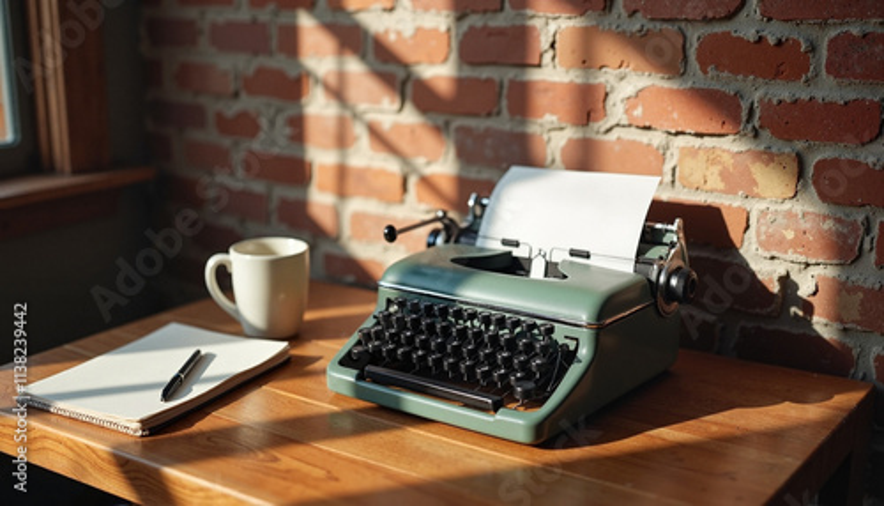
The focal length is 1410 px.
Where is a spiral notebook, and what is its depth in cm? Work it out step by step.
Pixel: (147, 375)
Edges: (30, 404), (287, 347)
Apparent size = sqrt((287 - 30)**2 + (404 - 347)**2) = 263 px
Actual size ~ 26.0 cm
Distance = focal length * actual size / apparent size = 1410 * 26.0 / 263 = 139.4 cm
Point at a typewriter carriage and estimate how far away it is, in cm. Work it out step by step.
Pixel: (649, 253)
Edges: (388, 225), (695, 275)
Apparent size = sqrt((695 - 388)**2 + (275 - 225)**2) = 311 px
Actual size ~ 31.1 cm
Distance = focal length * actual size / apparent size = 1410 * 31.1 / 311 = 141.0 cm
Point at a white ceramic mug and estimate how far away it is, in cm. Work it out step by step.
Pixel: (264, 285)
Edges: (241, 241), (290, 335)
Apparent size = sqrt((290 - 241)**2 + (335 - 241)**2) = 106 px
Actual size ~ 11.5 cm
Distance = focal length * actual size / apparent size = 1410 * 11.5 / 106 = 153.0 cm
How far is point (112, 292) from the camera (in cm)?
187.2
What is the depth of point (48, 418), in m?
1.329
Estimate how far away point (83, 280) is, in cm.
182.0
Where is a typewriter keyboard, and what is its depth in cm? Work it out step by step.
Pixel: (462, 354)
Edges: (358, 340), (568, 367)
Apparent size = sqrt((568 - 358)**2 + (367 - 340)**2) = 212 px
Actual size ~ 20.3 cm
Distance = focal length * actual size / apparent size = 1410 * 20.3 / 212 = 135.0 cm
